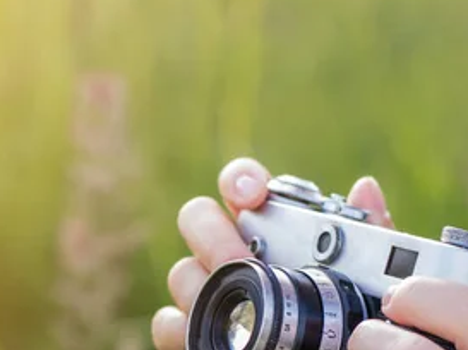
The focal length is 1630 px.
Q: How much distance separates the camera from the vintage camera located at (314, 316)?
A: Somewhere near 61.4 cm.
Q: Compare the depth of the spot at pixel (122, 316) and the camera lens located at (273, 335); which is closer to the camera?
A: Pretty sure it's the camera lens located at (273, 335).
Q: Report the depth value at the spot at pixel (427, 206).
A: That's 92.1 cm.
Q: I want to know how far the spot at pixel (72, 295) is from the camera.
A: The spot at pixel (72, 295) sits about 87.0 cm away.
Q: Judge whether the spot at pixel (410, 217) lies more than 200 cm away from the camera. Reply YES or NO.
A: NO
